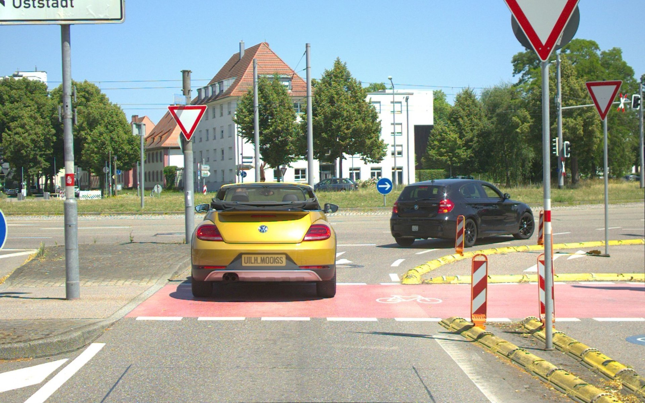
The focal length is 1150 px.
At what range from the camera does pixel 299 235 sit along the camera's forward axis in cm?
1351

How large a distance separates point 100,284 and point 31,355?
22.5 ft

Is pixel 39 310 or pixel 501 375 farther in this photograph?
pixel 39 310

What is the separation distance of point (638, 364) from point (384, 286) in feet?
22.6

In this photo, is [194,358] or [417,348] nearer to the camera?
[194,358]

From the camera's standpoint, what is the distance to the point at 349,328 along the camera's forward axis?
11609 mm

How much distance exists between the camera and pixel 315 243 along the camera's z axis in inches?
532

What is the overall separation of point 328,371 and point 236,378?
0.77 meters

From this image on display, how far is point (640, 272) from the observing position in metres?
18.2

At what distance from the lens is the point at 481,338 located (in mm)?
10737

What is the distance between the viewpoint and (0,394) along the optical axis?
314 inches

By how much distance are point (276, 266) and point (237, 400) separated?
5.47m

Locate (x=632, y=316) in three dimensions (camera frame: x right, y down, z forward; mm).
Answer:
(3439, 1307, 12679)

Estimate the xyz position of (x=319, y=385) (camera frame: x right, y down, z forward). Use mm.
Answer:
(-4, 1364, 8401)

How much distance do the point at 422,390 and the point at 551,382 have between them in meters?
1.10

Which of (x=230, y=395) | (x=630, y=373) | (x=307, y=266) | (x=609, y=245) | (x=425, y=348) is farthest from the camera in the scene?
(x=609, y=245)

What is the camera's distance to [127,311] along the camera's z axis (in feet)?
42.6

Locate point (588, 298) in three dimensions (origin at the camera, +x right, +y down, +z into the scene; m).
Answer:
(3.40, 1.27, 14.64)

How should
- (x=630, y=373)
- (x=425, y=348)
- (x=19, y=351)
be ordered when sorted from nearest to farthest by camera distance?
(x=630, y=373) < (x=19, y=351) < (x=425, y=348)

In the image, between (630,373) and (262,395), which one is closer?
(262,395)

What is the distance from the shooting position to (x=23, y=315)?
42.4 ft

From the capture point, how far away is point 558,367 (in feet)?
31.0

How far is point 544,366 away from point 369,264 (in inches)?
426
